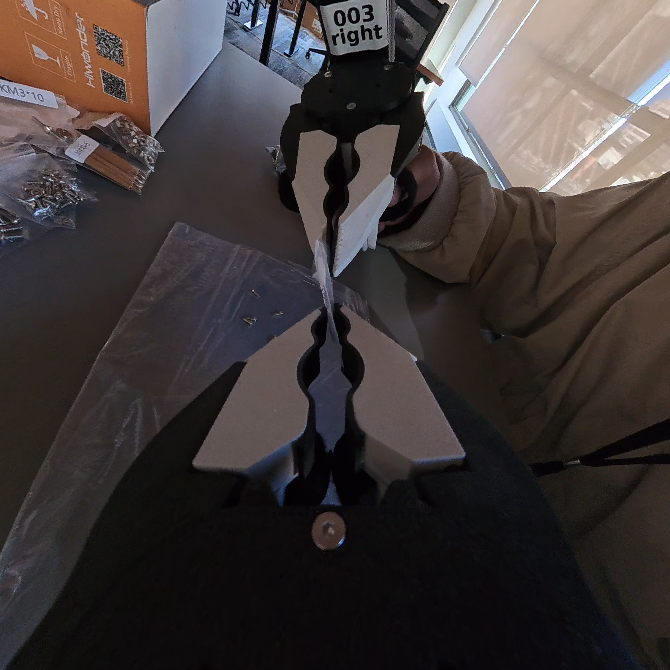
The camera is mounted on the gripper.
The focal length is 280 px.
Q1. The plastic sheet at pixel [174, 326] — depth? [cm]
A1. 17.5cm

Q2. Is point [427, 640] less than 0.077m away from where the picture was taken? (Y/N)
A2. Y

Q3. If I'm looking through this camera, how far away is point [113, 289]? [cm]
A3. 17.0cm

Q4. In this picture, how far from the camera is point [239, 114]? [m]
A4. 0.353m

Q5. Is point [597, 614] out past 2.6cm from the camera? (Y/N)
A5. Y

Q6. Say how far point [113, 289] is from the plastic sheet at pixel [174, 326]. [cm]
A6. 4.1cm

